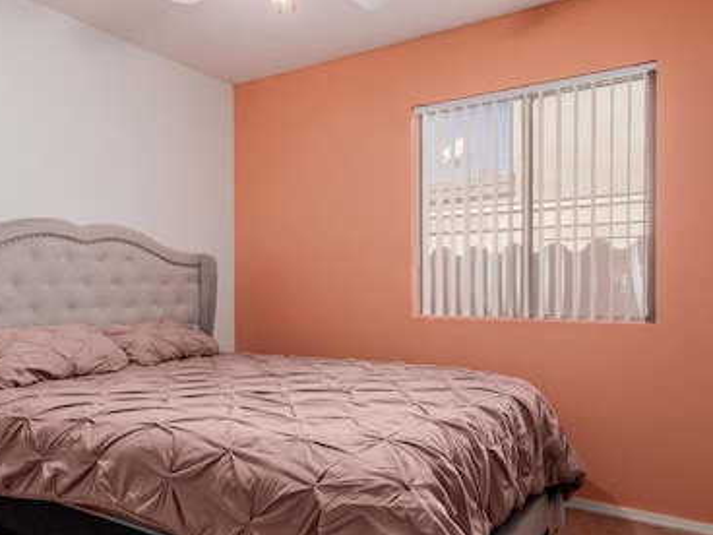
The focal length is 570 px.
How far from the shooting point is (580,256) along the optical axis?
313 centimetres

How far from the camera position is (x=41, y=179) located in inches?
116

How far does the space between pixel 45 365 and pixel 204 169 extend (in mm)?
1949

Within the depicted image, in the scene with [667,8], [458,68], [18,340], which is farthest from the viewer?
[458,68]

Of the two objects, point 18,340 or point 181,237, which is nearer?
point 18,340

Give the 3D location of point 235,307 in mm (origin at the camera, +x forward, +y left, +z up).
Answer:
(4228, 917, -302)

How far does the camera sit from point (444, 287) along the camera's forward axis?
350 cm

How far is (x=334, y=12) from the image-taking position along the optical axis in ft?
10.3

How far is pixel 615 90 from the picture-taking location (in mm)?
3053

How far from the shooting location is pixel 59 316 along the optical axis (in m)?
2.89

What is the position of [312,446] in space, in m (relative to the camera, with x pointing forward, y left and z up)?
(1.46, 0.12, -0.46)

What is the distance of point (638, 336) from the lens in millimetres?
2899

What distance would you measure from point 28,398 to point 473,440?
5.22 ft

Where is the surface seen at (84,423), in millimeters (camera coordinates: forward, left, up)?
(1728, 859, -492)

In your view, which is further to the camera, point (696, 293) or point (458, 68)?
point (458, 68)

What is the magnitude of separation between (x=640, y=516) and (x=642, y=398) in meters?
0.57

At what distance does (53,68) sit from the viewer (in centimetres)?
301

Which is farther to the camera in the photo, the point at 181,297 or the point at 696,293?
the point at 181,297

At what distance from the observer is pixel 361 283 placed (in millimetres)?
3692

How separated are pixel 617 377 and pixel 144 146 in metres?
2.98

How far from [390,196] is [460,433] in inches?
82.7

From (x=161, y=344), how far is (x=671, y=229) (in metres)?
2.63

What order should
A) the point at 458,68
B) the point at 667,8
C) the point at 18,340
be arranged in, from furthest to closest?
the point at 458,68
the point at 667,8
the point at 18,340
